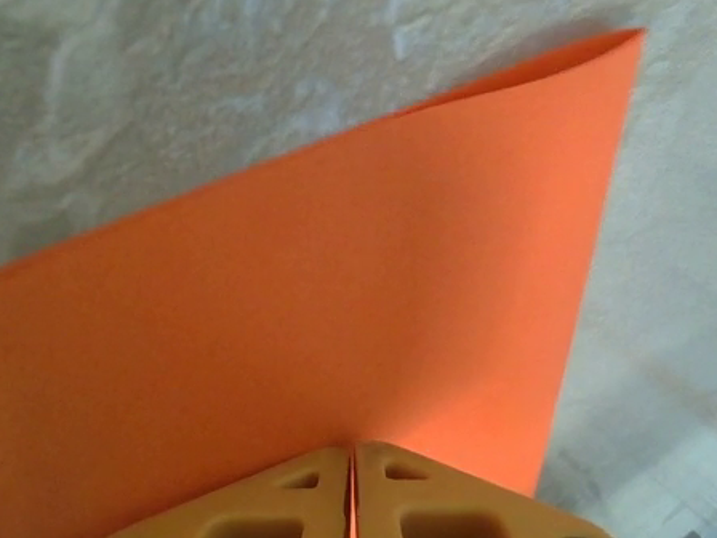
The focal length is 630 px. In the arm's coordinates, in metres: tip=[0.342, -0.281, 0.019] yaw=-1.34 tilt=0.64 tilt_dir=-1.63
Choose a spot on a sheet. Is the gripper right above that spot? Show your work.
Sheet: at (253, 311)
Going straight down, the gripper lands at: (343, 464)
Gap right in the image ≈ -0.013 m
Gap up in the image ≈ 0.039 m
Image right, in the arm's axes = (cos(yaw), sin(yaw)) = (cos(-1.34), sin(-1.34)) = (0.229, -0.973)
Image up, in the arm's axes = (-sin(yaw), cos(yaw)) = (0.973, 0.229)
Move = gap right * image right + gap up * image up = -0.013 * (0.229, -0.973) + 0.039 * (0.973, 0.229) = (0.035, 0.022) m
New position = tip + move = (0.342, -0.281) + (0.035, 0.022) = (0.377, -0.259) m
Length of the move = sqrt(0.035^2 + 0.022^2) = 0.041 m
Lined up (within 0.02 m)? 0.041 >= 0.02, so no
